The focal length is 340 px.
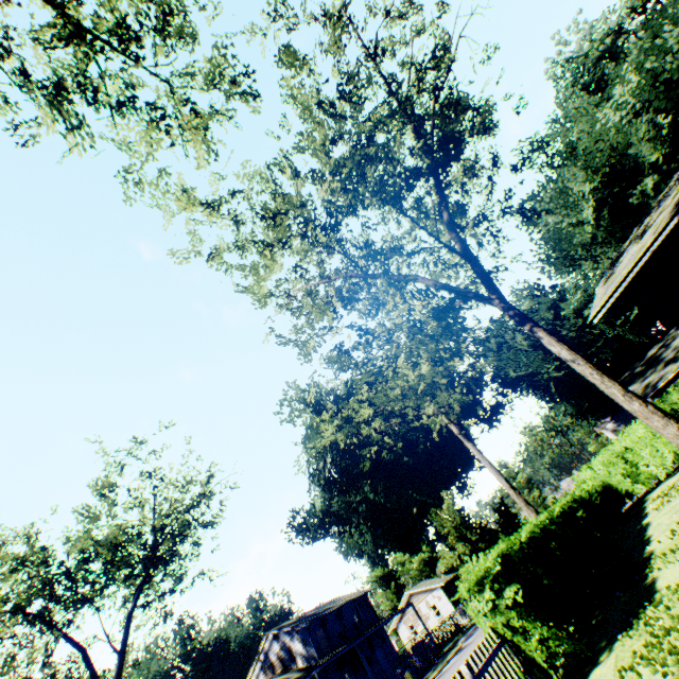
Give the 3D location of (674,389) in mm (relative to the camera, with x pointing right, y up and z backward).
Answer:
(18271, -2751, -18531)

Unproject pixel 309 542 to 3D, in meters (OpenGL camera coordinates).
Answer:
(-3.57, -23.96, -40.03)

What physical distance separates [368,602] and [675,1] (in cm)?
5671

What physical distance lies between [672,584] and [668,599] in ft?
2.58

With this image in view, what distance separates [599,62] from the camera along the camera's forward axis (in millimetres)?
30828

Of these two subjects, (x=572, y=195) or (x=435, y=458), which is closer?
(x=572, y=195)

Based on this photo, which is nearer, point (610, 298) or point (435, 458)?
point (610, 298)

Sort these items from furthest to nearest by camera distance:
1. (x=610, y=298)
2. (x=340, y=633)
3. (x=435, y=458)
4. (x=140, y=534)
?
(x=435, y=458) → (x=340, y=633) → (x=140, y=534) → (x=610, y=298)

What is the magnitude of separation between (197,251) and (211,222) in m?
1.71

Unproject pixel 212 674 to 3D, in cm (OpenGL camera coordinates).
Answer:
(-2955, -7801, -7912)

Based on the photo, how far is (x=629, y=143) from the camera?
77.0 feet

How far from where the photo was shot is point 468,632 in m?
26.5

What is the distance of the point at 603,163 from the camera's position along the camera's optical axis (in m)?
23.4

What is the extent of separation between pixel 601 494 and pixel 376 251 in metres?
18.8

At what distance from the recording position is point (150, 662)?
253 ft

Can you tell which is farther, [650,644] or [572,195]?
[572,195]

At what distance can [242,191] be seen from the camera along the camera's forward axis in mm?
14188

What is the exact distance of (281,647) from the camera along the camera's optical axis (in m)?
34.8

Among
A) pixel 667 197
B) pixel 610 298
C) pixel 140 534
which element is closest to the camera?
pixel 610 298

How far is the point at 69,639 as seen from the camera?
2655 cm

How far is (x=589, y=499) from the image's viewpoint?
17.8 m

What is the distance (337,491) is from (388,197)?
3259 cm

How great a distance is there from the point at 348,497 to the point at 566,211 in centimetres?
3315
